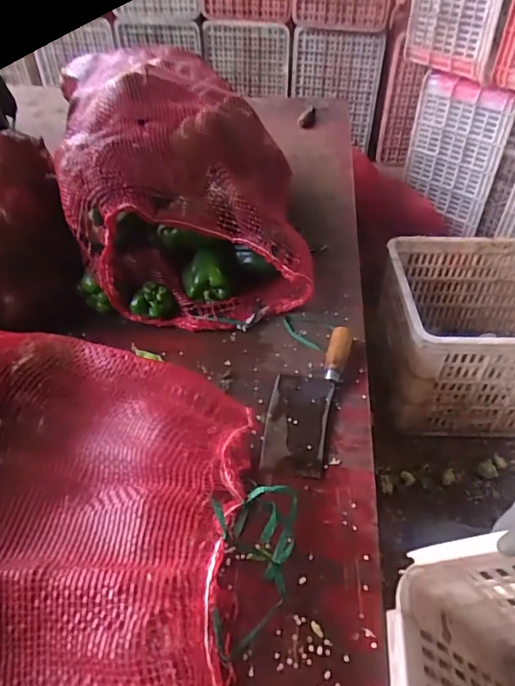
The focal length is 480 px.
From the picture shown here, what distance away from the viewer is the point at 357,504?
1.915 ft

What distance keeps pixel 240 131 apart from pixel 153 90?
0.178 m

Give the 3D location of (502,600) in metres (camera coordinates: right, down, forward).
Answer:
(0.287, 0.301, 0.560)

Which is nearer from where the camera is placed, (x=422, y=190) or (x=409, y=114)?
(x=422, y=190)

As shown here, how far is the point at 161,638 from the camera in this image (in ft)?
1.184

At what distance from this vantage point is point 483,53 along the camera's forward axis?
1514 mm

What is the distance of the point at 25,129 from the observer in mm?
2045

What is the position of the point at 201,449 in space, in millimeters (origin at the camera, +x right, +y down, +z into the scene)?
(-60, 114, 511)

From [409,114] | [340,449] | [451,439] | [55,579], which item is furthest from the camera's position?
[409,114]

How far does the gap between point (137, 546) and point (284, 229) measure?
2.030 ft

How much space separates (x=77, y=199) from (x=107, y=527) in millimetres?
546

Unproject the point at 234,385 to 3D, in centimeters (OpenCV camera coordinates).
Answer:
(-3.6, 6.6, 73.3)

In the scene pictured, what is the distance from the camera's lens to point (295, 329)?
2.726 ft

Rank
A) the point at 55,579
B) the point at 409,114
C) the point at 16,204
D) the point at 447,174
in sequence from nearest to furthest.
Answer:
the point at 55,579
the point at 16,204
the point at 447,174
the point at 409,114

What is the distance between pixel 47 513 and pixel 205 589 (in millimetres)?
183

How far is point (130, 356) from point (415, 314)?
643 mm

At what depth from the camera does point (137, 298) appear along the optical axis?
2.727 ft

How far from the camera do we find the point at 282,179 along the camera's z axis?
1.013 metres

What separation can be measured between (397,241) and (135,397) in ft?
2.801

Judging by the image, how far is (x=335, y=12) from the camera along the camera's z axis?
2360 mm

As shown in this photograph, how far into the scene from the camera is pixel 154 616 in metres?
0.368

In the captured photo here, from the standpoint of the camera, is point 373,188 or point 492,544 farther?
point 373,188

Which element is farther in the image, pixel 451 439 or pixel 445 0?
pixel 445 0
